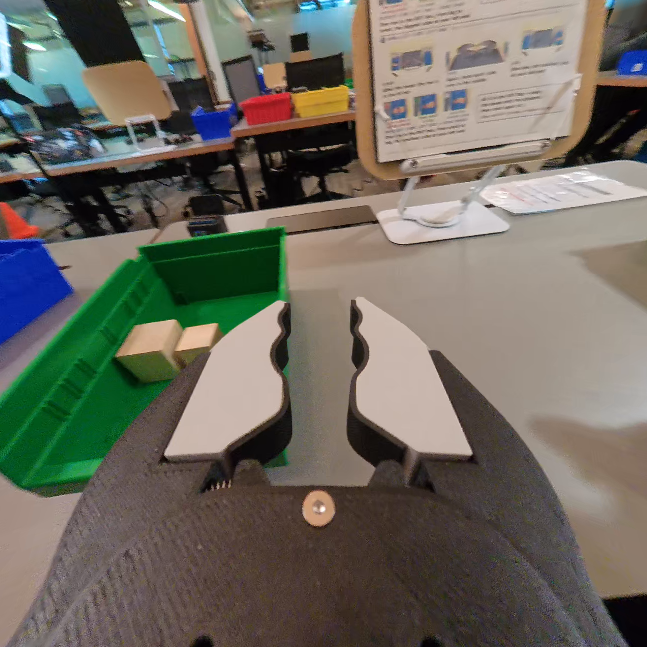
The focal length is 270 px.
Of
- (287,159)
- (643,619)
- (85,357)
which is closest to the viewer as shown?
(643,619)

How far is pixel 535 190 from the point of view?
2.047ft

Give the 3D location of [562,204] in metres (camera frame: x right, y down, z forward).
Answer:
(0.494, -0.247, 0.561)

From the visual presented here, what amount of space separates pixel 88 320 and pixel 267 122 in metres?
1.712

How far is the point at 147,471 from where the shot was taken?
0.060 meters

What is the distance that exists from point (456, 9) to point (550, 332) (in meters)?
0.438

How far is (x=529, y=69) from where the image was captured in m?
0.377

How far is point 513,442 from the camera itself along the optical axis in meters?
0.064

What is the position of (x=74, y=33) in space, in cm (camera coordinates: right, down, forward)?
(-110.3, -128.6, 120.4)

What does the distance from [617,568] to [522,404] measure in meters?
0.118

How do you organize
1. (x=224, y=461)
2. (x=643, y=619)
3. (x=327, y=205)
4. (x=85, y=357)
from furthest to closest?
(x=327, y=205), (x=85, y=357), (x=643, y=619), (x=224, y=461)

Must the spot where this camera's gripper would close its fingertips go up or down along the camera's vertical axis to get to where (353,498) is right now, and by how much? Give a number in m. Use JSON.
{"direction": "down", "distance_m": 0.043}

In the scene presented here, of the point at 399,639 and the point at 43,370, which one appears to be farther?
the point at 43,370

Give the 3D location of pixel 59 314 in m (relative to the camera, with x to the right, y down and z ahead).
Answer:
(-0.455, -0.015, 0.468)

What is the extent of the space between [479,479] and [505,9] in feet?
1.902

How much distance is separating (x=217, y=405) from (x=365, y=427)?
4.0 cm

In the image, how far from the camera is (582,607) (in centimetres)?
4.1

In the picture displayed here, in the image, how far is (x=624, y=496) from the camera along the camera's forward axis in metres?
0.202

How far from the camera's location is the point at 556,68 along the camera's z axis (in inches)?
14.84

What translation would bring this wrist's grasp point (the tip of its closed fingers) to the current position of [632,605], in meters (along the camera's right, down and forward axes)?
(0.196, 0.188, 0.027)

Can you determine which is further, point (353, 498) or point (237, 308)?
point (237, 308)

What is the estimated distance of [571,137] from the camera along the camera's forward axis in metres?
0.407

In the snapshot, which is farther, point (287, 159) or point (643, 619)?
point (287, 159)

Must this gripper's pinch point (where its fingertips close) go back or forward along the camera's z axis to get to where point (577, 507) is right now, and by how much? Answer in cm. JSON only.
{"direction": "forward", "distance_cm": 5.7}

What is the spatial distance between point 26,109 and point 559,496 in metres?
5.286

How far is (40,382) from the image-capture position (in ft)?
0.751

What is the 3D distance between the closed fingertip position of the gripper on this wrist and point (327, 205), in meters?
0.638
